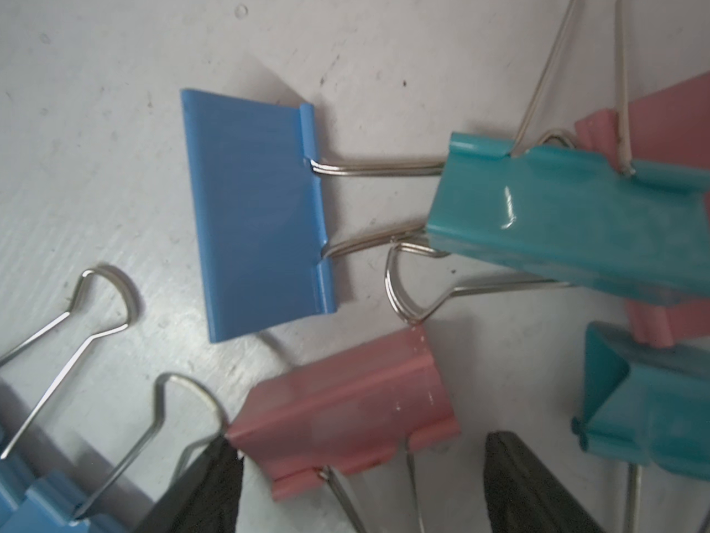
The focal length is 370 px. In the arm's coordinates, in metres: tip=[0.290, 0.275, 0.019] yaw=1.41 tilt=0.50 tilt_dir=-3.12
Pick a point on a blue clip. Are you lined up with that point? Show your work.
Blue clip: pixel (257, 211)
Where the gripper would land: (351, 448)
Gap right in the picture ≈ -0.022 m
Gap up in the picture ≈ 0.055 m
Picture right, in the arm's axes = (cos(yaw), sin(yaw)) = (cos(1.41), sin(1.41)) = (0.160, 0.987)
Picture up, in the arm's axes = (-sin(yaw), cos(yaw)) = (-0.987, 0.160)
Move = gap right × picture right + gap up × picture up = -0.022 × (0.160, 0.987) + 0.055 × (-0.987, 0.160) = (-0.058, -0.013) m
Goal = tip + move = (0.290, 0.275) + (-0.058, -0.013) = (0.232, 0.262) m
Distance to move = √((-0.058)² + (-0.013)²) = 0.059 m
Lined up (within 0.02 m)? 0.059 ≥ 0.02, so no
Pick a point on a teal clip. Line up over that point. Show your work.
Teal clip: pixel (701, 423)
Where the gripper would land: (351, 448)
Gap right in the picture ≈ 0.075 m
Gap up in the picture ≈ 0.013 m
Picture right, in the arm's axes = (cos(yaw), sin(yaw)) = (cos(1.41), sin(1.41)) = (0.160, 0.987)
Picture up, in the arm's axes = (-sin(yaw), cos(yaw)) = (-0.987, 0.160)
Move = gap right × picture right + gap up × picture up = 0.075 × (0.160, 0.987) + 0.013 × (-0.987, 0.160) = (-0.001, 0.076) m
Goal = tip + move = (0.290, 0.275) + (-0.001, 0.076) = (0.289, 0.351) m
Distance to move = √((-0.001)² + 0.076²) = 0.076 m
Lined up before moving (within 0.02 m)? 0.076 ≥ 0.02, so no
